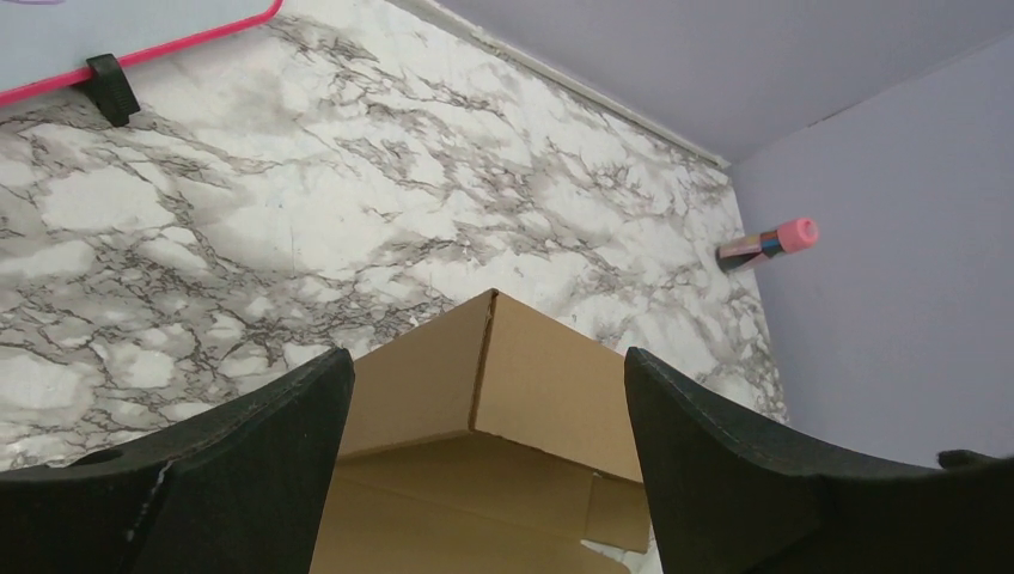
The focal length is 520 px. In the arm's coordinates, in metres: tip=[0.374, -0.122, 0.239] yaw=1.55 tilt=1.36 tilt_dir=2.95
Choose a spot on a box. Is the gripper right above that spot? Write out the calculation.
Box: at (487, 469)
Going straight down, the gripper lands at: (254, 445)
Offset right in the picture ≈ 0.173 m
Offset up in the picture ≈ -0.002 m
Picture right, in the arm's axes = (cos(yaw), sin(yaw)) = (cos(1.55), sin(1.55)) = (0.021, 1.000)
Picture up, in the arm's axes = (-sin(yaw), cos(yaw)) = (-1.000, 0.021)
Move = offset right × picture right + offset up × picture up = 0.173 × (0.021, 1.000) + (-0.002) × (-1.000, 0.021) = (0.006, 0.173) m
Goal = tip + move = (0.374, -0.122) + (0.006, 0.173) = (0.380, 0.051) m
Distance to move = √(0.006² + 0.173²) = 0.173 m
Lined up (within 0.02 m)? 0.173 ≥ 0.02, so no
